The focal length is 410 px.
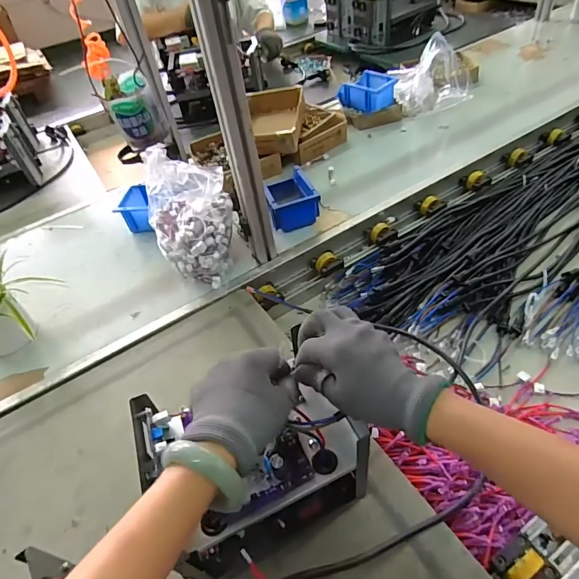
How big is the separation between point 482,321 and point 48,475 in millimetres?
746

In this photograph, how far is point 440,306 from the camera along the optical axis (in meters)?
0.765

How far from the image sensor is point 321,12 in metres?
1.924

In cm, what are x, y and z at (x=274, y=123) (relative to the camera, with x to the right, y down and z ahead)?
(-4.3, -46.6, 114.8)

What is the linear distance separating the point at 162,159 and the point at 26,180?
0.633 m

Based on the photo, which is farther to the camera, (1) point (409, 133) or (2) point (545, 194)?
(1) point (409, 133)

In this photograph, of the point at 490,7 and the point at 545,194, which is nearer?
the point at 545,194

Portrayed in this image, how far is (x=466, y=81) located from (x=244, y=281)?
0.848 m

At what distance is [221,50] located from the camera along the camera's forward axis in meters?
0.542

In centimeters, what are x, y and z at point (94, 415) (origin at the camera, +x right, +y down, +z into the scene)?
(-30.5, 19.7, 63.7)

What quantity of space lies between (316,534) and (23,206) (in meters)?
1.120

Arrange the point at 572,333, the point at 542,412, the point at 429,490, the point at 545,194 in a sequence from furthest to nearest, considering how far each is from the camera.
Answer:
the point at 545,194
the point at 572,333
the point at 542,412
the point at 429,490

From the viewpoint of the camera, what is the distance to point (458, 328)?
748 mm

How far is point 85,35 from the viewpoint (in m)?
1.375

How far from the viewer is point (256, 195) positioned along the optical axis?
71.3 centimetres

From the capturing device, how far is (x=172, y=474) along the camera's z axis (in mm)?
290

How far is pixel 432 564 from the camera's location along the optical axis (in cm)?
45.6

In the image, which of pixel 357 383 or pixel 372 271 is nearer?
pixel 357 383

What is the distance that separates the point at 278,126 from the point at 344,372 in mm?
957

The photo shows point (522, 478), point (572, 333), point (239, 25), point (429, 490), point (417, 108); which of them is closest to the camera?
point (522, 478)

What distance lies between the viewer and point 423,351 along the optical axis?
72.4cm

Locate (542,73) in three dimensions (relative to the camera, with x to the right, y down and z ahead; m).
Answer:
(0.794, -0.678, 1.280)

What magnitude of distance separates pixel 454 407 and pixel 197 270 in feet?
1.824
